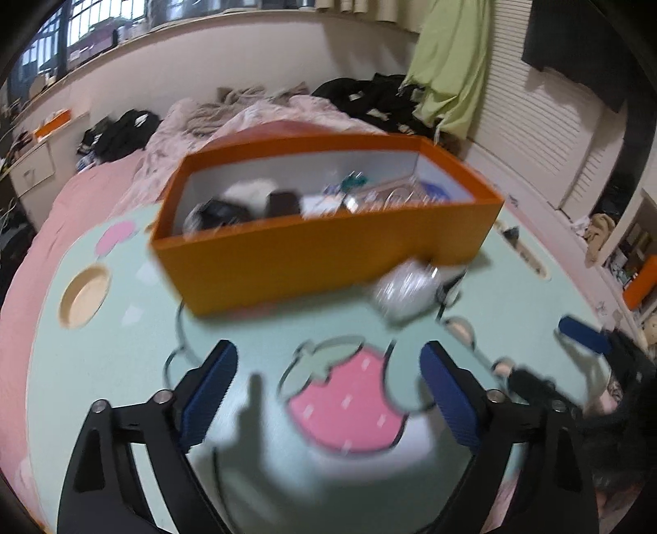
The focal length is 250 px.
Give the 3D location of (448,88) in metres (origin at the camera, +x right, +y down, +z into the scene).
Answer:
(0.475, -0.733, 0.705)

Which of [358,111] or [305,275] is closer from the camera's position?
[305,275]

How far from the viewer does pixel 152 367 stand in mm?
130

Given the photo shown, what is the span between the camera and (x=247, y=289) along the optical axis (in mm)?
149

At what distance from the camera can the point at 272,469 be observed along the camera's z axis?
10.2 centimetres

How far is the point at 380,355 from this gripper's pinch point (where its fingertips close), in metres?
0.04

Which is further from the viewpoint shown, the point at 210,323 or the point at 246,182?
the point at 246,182

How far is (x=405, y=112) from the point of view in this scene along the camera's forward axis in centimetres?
97.3

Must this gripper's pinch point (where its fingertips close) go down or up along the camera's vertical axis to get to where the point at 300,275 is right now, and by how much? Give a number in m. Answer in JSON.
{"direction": "up", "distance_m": 0.035}

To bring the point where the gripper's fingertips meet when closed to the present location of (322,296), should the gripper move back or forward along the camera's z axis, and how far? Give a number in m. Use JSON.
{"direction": "forward", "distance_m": 0.044}

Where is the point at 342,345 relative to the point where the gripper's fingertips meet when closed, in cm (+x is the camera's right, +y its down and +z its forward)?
(1.0, 0.8, 2.2)

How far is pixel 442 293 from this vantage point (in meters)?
0.17

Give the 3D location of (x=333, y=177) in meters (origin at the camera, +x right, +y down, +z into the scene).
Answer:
(0.006, -0.097, 0.238)

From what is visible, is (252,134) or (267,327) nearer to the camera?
(267,327)

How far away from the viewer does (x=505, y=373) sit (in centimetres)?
13.7

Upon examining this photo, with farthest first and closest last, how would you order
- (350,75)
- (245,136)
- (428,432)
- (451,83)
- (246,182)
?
(350,75), (451,83), (245,136), (246,182), (428,432)

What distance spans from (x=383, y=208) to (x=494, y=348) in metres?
0.13

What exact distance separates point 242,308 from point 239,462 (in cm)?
10.0

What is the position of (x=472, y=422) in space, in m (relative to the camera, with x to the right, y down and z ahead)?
(0.046, 0.046, 0.060)

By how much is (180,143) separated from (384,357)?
939 millimetres

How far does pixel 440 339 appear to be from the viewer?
157 millimetres

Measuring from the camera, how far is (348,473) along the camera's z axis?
0.10 m

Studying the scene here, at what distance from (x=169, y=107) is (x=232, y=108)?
1.311 feet

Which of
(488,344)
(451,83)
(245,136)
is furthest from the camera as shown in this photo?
(451,83)

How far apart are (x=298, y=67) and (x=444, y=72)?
685 millimetres

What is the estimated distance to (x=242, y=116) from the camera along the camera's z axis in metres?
0.51

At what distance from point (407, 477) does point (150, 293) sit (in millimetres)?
218
